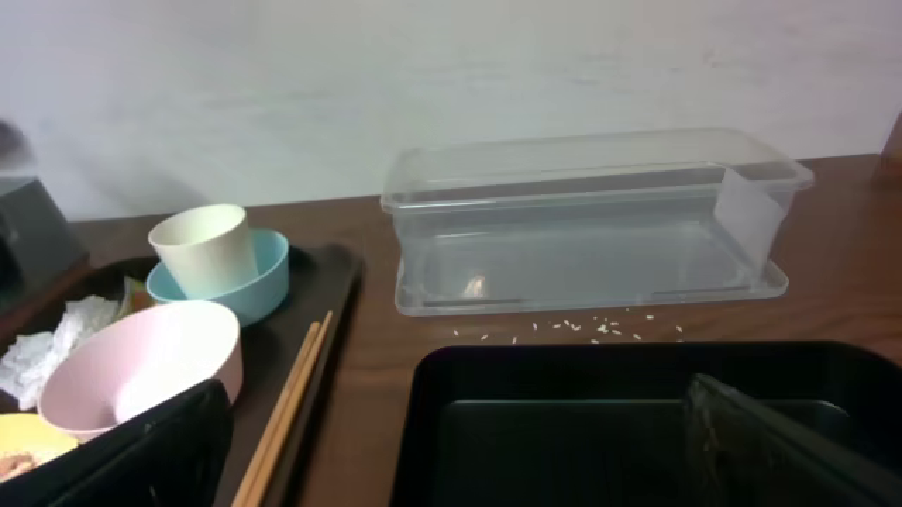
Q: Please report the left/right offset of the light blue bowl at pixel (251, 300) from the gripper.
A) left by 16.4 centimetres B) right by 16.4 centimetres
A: A
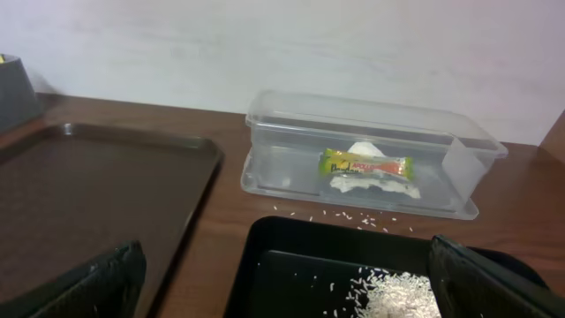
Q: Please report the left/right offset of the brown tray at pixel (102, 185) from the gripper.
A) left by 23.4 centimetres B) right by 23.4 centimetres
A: A
